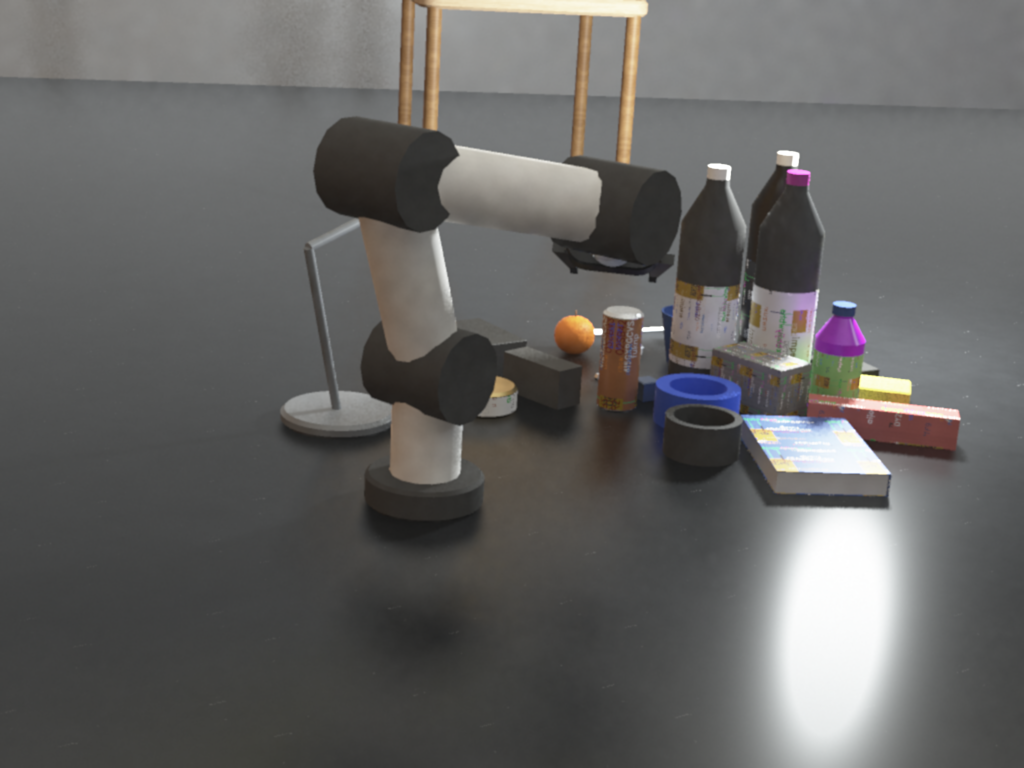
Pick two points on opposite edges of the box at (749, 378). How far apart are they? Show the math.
Real size ~ 13.4 cm
Edge pixels: (710, 374), (809, 385)
Apparent size = sqrt((809 - 710)**2 + (385 - 374)**2) = 100 px
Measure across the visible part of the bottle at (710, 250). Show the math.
Real size ~ 28.3 cm
Edge pixels: (699, 373), (719, 165)
Apparent size = sqrt((719 - 699)**2 + (373 - 165)**2) = 209 px
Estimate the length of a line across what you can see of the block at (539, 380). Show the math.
Real size ~ 6.4 cm
Edge pixels: (533, 400), (549, 355)
Apparent size = sqrt((549 - 533)**2 + (400 - 355)**2) = 48 px
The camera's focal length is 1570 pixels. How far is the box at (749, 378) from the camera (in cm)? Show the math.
Depth = focal length * real size / apparent size = 1570 * 13.4 / 100 = 210.4 cm
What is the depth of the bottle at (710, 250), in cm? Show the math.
Depth = focal length * real size / apparent size = 1570 * 28.3 / 209 = 212.6 cm
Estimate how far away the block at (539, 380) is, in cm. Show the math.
Depth = focal length * real size / apparent size = 1570 * 6.4 / 48 = 209.3 cm
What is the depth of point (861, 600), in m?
1.557
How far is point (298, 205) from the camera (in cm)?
323.5
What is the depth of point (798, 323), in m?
2.120
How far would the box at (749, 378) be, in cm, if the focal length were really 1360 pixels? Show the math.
Depth = focal length * real size / apparent size = 1360 * 13.4 / 100 = 182.2 cm
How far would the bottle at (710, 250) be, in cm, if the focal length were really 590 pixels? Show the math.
Depth = focal length * real size / apparent size = 590 * 28.3 / 209 = 79.9 cm
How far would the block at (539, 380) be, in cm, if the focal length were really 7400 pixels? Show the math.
Depth = focal length * real size / apparent size = 7400 * 6.4 / 48 = 986.7 cm
